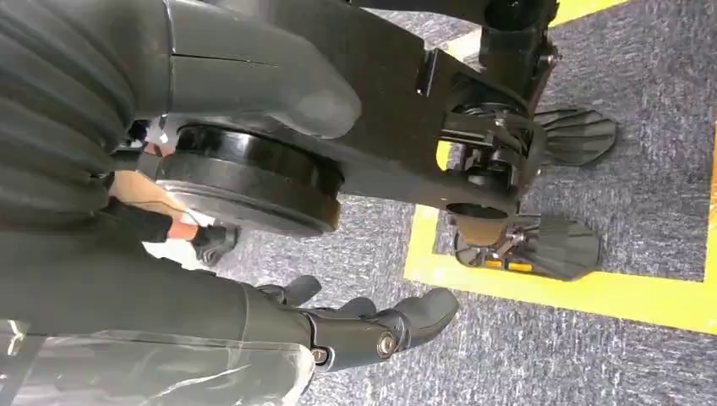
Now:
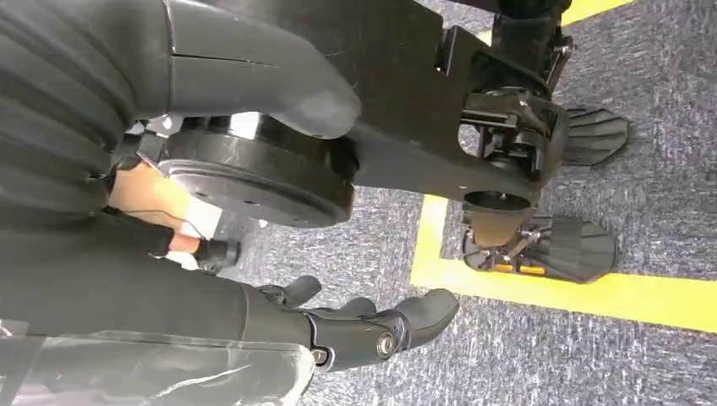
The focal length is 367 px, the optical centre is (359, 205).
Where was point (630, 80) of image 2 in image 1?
[620, 82]
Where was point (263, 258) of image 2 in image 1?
[261, 249]
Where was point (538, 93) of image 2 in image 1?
[516, 110]
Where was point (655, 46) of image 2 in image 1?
[646, 48]
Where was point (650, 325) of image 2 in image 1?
[630, 321]
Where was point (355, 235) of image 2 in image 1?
[351, 229]
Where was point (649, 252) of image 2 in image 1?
[632, 252]
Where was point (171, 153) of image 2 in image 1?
[167, 173]
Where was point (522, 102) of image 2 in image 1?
[498, 123]
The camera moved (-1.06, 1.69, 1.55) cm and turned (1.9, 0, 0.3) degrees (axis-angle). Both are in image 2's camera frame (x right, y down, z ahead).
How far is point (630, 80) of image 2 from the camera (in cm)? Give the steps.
In image 1: (620, 82)
Lens distortion: small
Without the rotation = (620, 82) rotated by (-1.9, 0, -0.3) degrees = (617, 94)
Parallax in y = 94 − 80 = 14 px
Pixels from centre = 94 − 205 = -111 px
Depth = (focal length × move down − pixels from centre × move ahead) / parallax = (367 × 1.69 − (-111) × 1.55) / 14 = (620.23 − (-172.05)) / 14 = 792.28 / 14 = 56.6 cm
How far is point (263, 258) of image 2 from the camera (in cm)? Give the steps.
In image 1: (261, 249)
Lens distortion: small
Without the rotation = (261, 249) rotated by (-1.9, 0, -0.3) degrees = (261, 262)
Parallax in y = 262 − 258 = 4 px, too small to triangulate
Depth by eye ≈ 114.9 cm
